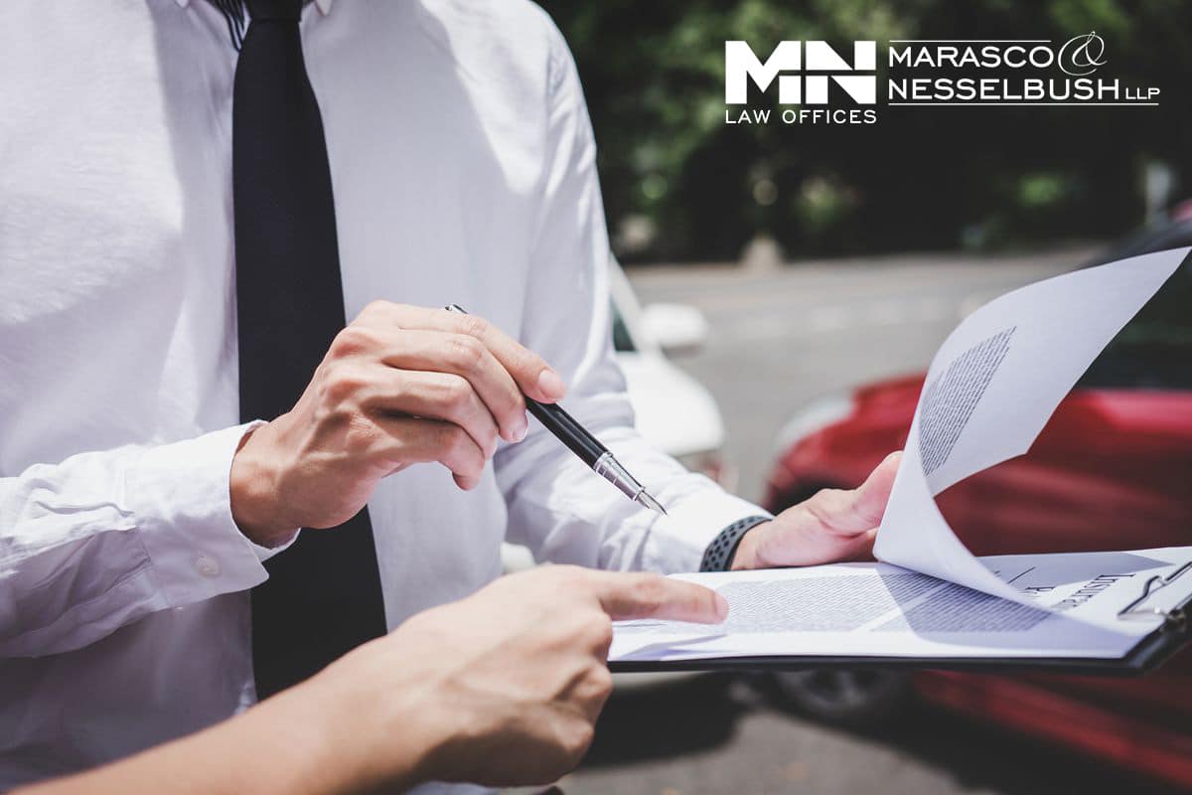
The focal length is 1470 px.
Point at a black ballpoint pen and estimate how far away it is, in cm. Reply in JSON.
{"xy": [585, 444], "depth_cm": 69.4}
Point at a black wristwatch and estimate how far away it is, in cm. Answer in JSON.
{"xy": [728, 544], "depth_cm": 74.7}
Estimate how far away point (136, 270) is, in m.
0.664
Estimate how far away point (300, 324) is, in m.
0.680
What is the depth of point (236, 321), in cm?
68.7
